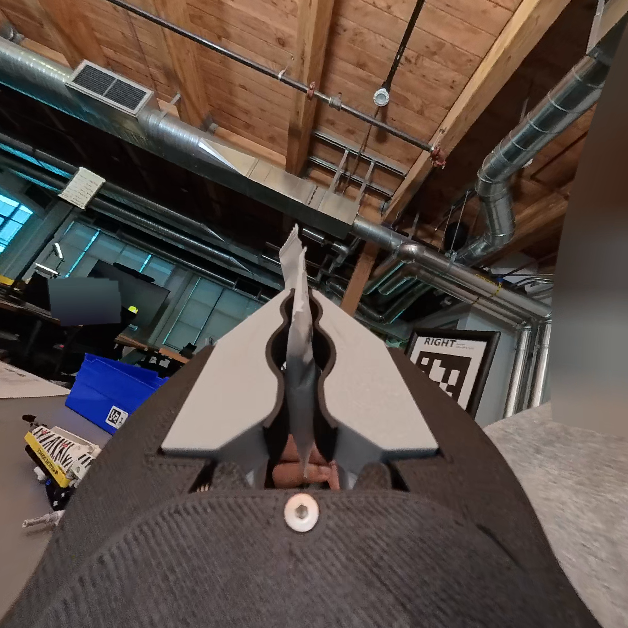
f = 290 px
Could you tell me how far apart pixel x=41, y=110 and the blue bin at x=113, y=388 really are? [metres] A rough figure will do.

Around 5.8 meters.

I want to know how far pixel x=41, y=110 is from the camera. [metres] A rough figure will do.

Roughly 4.0 meters.

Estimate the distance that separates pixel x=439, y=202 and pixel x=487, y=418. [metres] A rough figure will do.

About 2.3 meters apart.

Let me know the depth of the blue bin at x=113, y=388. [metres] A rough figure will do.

0.5 meters.

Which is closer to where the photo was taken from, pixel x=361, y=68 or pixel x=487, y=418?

Closer: pixel x=361, y=68

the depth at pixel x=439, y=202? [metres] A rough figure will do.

3.3 meters from the camera.

